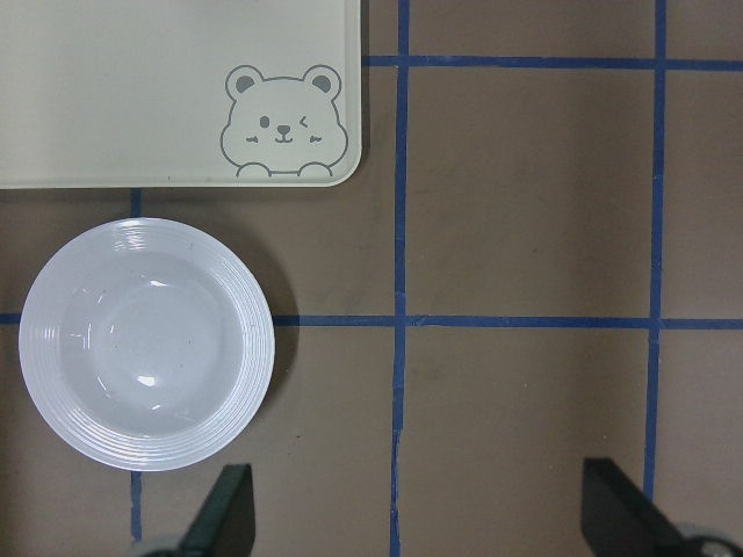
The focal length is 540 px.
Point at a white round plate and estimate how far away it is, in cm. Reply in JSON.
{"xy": [146, 345], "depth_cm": 50.0}
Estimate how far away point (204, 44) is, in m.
0.493
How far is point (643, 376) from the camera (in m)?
0.509
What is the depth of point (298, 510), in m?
0.511
